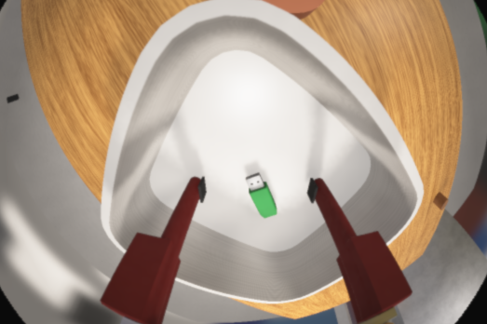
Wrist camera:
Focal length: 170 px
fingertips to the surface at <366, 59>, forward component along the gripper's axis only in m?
Around 0.009 m
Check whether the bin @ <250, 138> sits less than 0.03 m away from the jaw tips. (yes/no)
No
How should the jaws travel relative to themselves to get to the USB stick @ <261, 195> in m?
0.003 m to the right / 0.006 m down / 0.005 m back
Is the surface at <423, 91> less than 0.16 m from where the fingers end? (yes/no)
No
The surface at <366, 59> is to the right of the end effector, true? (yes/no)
Yes
